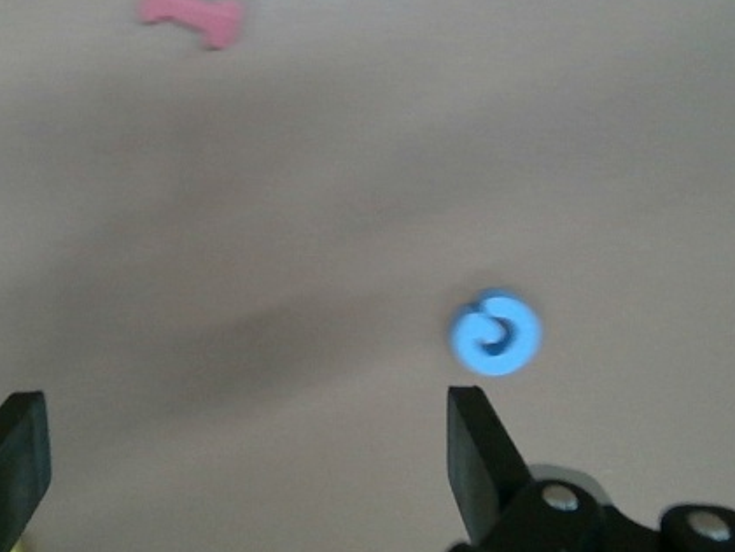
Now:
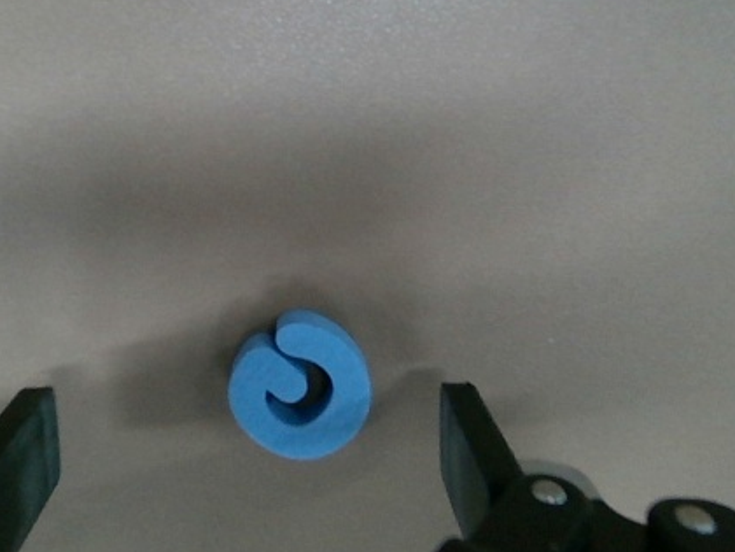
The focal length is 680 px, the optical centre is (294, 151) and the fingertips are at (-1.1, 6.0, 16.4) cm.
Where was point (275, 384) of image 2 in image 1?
[480, 333]
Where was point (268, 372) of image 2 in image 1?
[475, 327]
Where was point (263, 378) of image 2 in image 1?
[472, 331]
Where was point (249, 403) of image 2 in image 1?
[463, 345]
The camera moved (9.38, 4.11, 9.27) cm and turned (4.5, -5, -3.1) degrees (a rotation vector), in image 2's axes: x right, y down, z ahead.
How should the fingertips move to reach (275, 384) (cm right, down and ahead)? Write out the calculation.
In image 1: (480, 333)
Lens distortion: small
Without the rotation = (480, 333) rotated by (-4.5, 5, 3.1) degrees = (539, 410)
Shift in x = 539 - 275 = 264 px
Pixels from centre = 539 - 294 = 245 px
Depth = (focal length · move right - pixels from centre · move ahead) / shift = (680 · 9.38 - 245 · 9.27) / 264 = (6378.4 - 2271.15) / 264 = 4107.25 / 264 = 15.6 cm
Right of the camera = (x - centre x) · depth / focal length = (275 - 294) · 15.6 / 680 = -0.4 cm
Down from the camera = (y - centre y) · depth / focal length = (384 - 151) · 15.6 / 680 = 5.3 cm
Offset = (right, down, depth) - fingertips = (-0.4, 5.3, 15.6) - (-1.1, 6.0, 16.4) = (0.7, -0.7, -0.8) cm
Between the fingers? yes
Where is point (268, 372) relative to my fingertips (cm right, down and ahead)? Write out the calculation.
In image 1: (475, 327)
Lens distortion: small
Without the rotation = (475, 327) rotated by (-4.5, 5, 3.1) degrees = (534, 403)
Shift in x = 534 - 268 = 266 px
Pixels from centre = 534 - 294 = 240 px
Depth = (focal length · move right - pixels from centre · move ahead) / shift = (680 · 9.38 - 240 · 9.27) / 266 = (6378.4 - 2224.8) / 266 = 4153.6 / 266 = 15.6 cm
Right of the camera = (x - centre x) · depth / focal length = (268 - 294) · 15.6 / 680 = -0.6 cm
Down from the camera = (y - centre y) · depth / focal length = (372 - 151) · 15.6 / 680 = 5.1 cm
Offset = (right, down, depth) - fingertips = (-0.6, 5.1, 15.6) - (-1.1, 6.0, 16.4) = (0.5, -0.9, -0.8) cm
Between the fingers? yes
